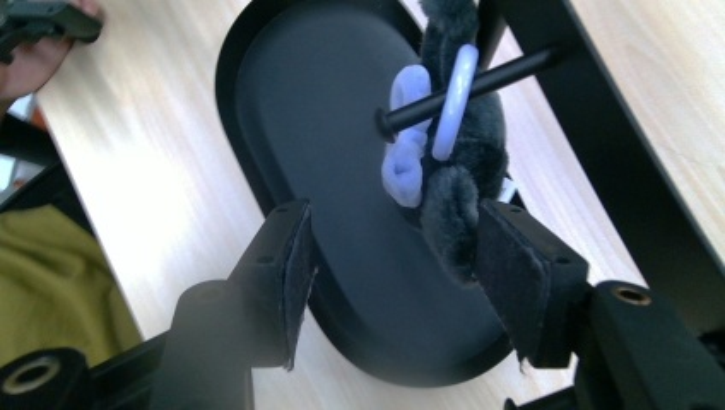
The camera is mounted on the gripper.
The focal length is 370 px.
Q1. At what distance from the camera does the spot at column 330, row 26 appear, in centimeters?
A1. Maybe 28 cm.

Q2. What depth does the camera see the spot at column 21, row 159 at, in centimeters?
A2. Roughly 48 cm.

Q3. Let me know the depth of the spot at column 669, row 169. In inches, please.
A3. Depth: 10 in.

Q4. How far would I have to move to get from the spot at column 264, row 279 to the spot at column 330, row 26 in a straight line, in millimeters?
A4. That's roughly 260 mm.

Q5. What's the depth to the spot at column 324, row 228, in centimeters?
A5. Its depth is about 28 cm.

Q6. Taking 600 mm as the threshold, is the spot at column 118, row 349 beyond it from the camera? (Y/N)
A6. N.

